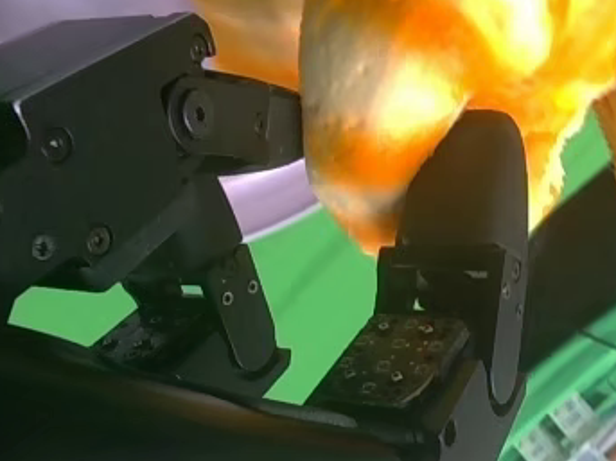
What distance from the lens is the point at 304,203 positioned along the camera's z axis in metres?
0.31

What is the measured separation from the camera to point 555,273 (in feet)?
2.78

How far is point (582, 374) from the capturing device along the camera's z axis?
2.666ft

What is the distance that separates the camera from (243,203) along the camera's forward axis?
0.28 m

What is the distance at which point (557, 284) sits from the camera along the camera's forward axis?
843mm

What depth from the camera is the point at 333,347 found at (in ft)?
1.52

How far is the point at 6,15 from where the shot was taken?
178 mm
